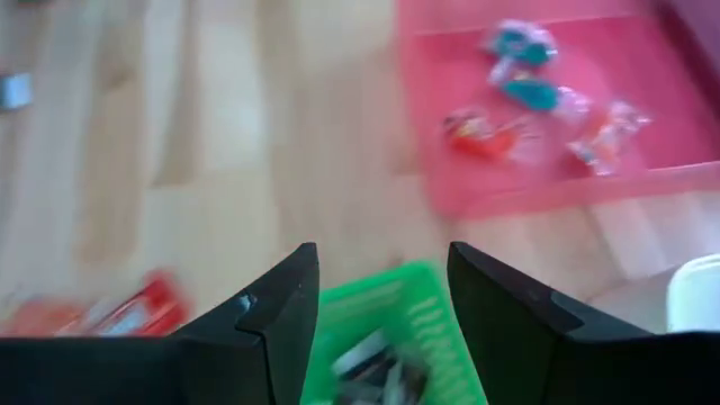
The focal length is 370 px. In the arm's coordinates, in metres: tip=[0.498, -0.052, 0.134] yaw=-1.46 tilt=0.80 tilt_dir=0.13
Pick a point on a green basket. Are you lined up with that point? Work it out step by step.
Green basket: pixel (396, 302)
Going straight down, the gripper lands at: (378, 319)
Gap right in the image ≈ 0.010 m
Gap up in the image ≈ 0.009 m
Image right, in the arm's axes = (cos(yaw), sin(yaw)) = (cos(-1.46), sin(-1.46)) = (0.111, -0.994)
Image up, in the arm's axes = (-sin(yaw), cos(yaw)) = (0.994, 0.111)
Move = gap right × image right + gap up × image up = 0.010 × (0.111, -0.994) + 0.009 × (0.994, 0.111) = (0.010, -0.009) m
Target = tip + move = (0.498, -0.052) + (0.010, -0.009) = (0.508, -0.061) m
Length of the move = √(0.010² + (-0.009)²) = 0.013 m
Lined up (within 0.02 m)? 0.013 < 0.02, so yes
